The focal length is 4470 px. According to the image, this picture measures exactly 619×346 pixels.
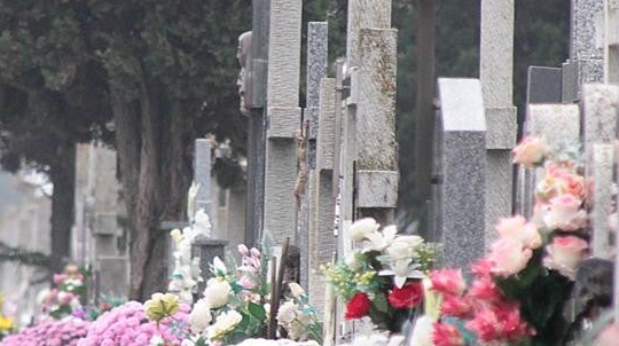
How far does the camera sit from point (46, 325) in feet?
103

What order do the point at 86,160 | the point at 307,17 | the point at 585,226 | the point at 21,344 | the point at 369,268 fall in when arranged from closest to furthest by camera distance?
the point at 585,226 < the point at 369,268 < the point at 21,344 < the point at 307,17 < the point at 86,160

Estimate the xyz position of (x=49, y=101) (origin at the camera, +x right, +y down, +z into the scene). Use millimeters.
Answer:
(-2527, -698, 43431)

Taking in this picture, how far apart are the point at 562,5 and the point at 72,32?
8967 mm

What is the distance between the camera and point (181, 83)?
136ft

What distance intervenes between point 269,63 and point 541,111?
964 centimetres

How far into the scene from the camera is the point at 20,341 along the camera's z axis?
3073 cm

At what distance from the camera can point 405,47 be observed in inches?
1946

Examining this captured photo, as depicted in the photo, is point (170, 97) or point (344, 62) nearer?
point (344, 62)

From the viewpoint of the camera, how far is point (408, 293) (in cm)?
1571

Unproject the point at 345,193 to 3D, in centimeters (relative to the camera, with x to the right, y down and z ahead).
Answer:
(16, 9, 1967)

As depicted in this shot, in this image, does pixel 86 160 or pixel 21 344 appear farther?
pixel 86 160

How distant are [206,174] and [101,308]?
2.94 m

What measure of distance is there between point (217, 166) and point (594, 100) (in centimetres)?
2777

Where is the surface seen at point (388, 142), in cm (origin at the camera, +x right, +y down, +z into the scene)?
(33, -13, 1892)

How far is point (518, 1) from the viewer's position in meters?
49.7

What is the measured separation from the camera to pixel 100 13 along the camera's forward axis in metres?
42.0

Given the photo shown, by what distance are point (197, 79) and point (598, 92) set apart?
27.0 m

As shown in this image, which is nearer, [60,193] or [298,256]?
[298,256]

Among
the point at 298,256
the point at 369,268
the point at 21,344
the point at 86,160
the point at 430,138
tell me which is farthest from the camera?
the point at 86,160

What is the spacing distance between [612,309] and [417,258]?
14.5ft

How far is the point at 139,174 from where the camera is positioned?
43475 mm

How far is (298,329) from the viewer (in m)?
20.5
